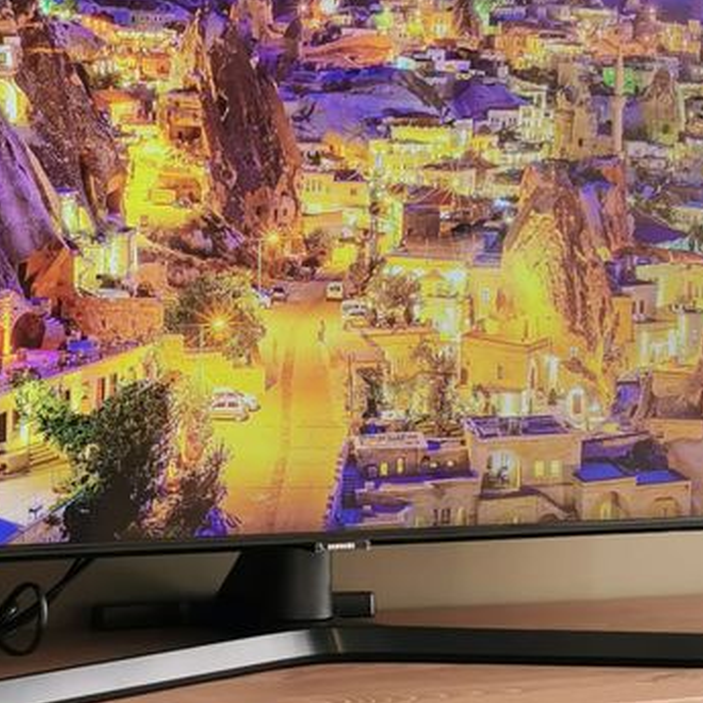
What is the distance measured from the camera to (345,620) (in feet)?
7.51

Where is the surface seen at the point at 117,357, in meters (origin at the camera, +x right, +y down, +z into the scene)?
(-0.25, 0.01, 2.04)

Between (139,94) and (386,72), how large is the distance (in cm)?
30

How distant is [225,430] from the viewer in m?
2.11

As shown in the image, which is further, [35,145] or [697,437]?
[697,437]

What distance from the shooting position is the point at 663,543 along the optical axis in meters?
2.69

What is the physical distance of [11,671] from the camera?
202 cm

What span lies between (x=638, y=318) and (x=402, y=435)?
34 centimetres

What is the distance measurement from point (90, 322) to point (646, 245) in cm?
71

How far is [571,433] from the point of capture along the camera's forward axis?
2.29 meters

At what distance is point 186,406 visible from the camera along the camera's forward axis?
81.9 inches

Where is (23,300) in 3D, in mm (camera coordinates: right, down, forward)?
(-345, -53, 1979)

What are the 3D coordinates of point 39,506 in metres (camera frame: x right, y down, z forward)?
(-0.33, 0.17, 2.02)

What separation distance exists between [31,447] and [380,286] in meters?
0.45

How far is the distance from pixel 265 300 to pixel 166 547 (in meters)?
0.29

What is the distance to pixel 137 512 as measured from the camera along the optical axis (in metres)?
2.07

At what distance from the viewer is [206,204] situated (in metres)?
2.07

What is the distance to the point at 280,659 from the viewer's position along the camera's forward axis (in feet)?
6.92

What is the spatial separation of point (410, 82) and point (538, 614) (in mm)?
745
